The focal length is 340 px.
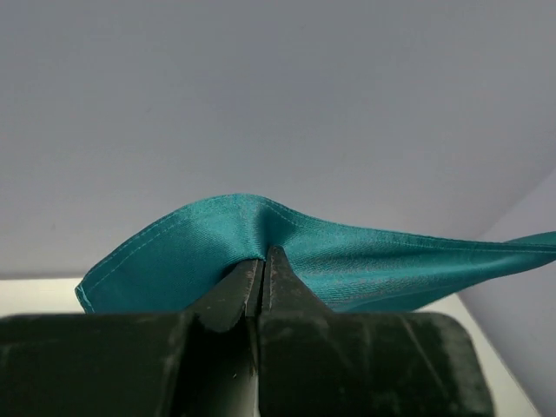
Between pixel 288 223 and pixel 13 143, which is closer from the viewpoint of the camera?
pixel 288 223

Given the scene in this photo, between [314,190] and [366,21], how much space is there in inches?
11.28

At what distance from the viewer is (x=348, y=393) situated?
0.030 metres

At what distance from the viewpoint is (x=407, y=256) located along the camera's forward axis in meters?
0.184

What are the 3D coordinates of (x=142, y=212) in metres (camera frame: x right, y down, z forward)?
(-0.227, -0.002, 0.560)

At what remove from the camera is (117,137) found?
0.454m

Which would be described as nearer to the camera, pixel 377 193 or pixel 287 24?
pixel 287 24

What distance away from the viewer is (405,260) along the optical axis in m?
0.184

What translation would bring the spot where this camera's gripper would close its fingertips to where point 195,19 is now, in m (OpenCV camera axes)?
(-0.088, -0.231, 0.224)

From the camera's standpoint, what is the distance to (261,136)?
50.9 centimetres

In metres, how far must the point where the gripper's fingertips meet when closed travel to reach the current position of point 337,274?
0.042

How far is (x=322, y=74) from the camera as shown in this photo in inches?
18.08

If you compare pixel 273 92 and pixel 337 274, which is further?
pixel 273 92

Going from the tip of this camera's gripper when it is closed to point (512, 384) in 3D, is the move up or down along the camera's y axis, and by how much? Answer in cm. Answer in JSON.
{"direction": "down", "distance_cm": 36.7}

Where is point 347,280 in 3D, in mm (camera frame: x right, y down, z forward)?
(34, 33, 169)

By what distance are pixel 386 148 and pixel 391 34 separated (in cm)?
19.7

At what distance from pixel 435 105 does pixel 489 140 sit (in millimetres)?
176

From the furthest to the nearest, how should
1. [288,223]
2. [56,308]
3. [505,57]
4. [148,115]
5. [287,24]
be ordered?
[56,308] → [505,57] → [148,115] → [287,24] → [288,223]

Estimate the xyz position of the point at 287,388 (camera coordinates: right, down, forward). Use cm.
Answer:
(0.1, 1.6, 3.0)

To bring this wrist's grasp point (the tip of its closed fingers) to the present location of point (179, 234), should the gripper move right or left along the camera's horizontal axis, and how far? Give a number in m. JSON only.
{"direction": "left", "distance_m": 0.037}

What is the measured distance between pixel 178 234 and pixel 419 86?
491 millimetres

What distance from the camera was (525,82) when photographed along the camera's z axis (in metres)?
0.556

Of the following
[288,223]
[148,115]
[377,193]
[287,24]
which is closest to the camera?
[288,223]

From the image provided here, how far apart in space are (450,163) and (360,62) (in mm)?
318

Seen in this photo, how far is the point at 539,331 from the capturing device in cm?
76.4

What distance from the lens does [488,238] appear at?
887mm

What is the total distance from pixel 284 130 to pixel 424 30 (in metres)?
0.230
